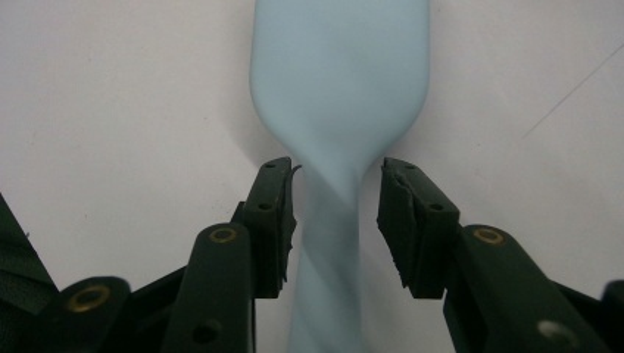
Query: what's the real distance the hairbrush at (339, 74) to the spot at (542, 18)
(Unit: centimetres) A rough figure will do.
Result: Just about 13 centimetres.
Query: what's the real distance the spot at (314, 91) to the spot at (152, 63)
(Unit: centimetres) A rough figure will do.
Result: Just about 11 centimetres.
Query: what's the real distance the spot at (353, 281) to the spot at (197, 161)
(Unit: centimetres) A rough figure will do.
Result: Just about 10 centimetres.
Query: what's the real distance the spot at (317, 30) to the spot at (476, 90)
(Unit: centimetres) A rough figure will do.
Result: Just about 9 centimetres.
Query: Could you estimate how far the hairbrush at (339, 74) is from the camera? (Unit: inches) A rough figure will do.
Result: Close to 4 inches.
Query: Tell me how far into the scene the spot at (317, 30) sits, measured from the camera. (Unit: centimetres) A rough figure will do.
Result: Looks like 11 centimetres.
